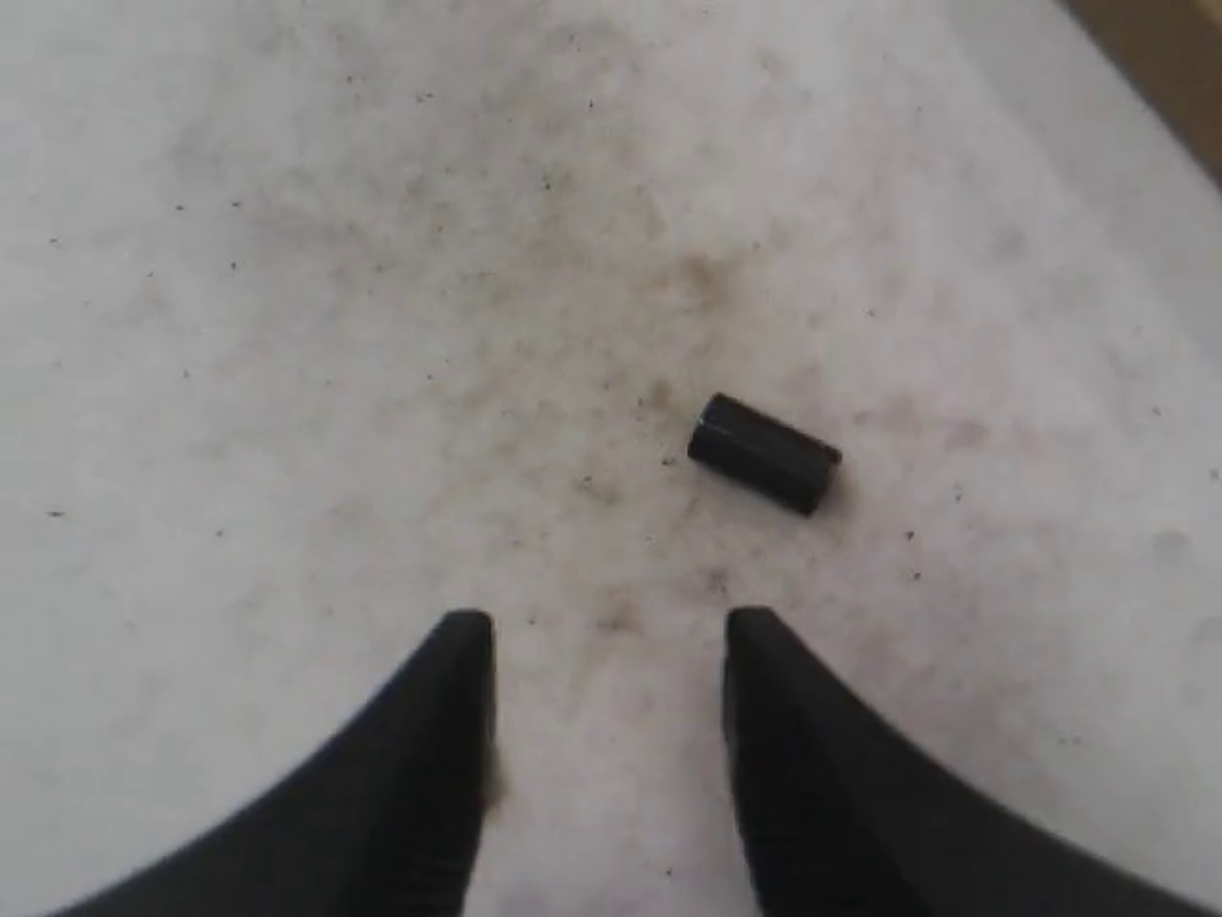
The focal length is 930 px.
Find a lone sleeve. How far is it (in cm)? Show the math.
Pixel: (764, 453)
Edges: (697, 420), (830, 487)
Size in pixels = √((830 - 697)² + (487 - 420)²) = 149 px
Physical size ≈ 3.4 cm
Depth = focal length · physical size / size in pixels = 930 · 3.4 / 149 = 21.2 cm
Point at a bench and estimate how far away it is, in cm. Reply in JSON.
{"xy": [287, 287], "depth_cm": 24.5}
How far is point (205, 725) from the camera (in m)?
0.224
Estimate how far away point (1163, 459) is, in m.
0.216
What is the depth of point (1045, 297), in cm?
22.6
